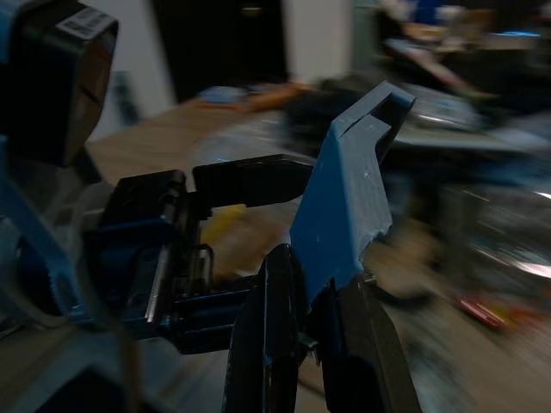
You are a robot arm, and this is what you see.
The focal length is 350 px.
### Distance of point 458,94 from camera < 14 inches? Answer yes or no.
No

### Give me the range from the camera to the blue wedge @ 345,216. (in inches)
2.7 inches

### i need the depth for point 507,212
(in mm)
277 millimeters

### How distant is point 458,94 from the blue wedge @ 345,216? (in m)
0.469 meters

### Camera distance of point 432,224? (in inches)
12.5 inches

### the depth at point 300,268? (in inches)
3.5 inches

